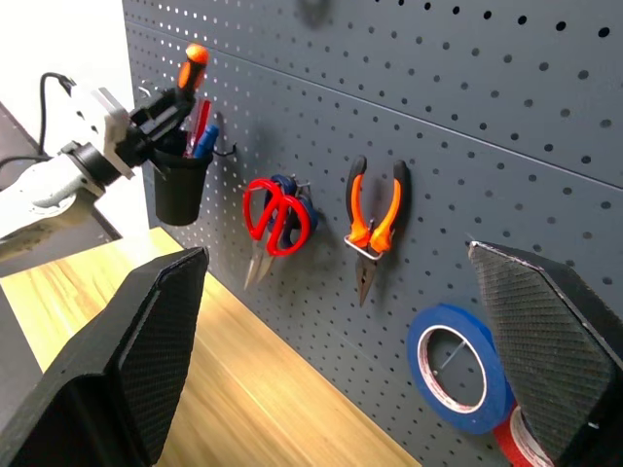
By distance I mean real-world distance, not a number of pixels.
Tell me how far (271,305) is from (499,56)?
17.75 inches

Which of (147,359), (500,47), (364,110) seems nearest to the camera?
(147,359)

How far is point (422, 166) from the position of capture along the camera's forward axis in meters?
0.34

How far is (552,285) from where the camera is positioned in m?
0.07

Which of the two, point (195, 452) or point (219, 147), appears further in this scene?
point (219, 147)

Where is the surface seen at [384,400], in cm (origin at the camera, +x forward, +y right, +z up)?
(48.3, 9.5, -21.6)

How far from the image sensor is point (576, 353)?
6.5cm

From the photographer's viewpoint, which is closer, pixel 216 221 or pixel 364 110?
pixel 364 110

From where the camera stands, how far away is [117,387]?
58 millimetres

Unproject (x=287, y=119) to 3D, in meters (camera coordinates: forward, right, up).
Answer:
(0.441, -0.024, 0.126)

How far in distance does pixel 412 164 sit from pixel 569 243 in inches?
5.40

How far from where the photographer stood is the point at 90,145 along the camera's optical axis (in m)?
0.38

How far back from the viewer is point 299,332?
570mm

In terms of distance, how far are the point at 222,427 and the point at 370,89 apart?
17.10 inches

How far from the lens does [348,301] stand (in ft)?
1.53

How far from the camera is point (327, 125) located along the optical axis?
40.3 centimetres

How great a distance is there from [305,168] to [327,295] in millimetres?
164
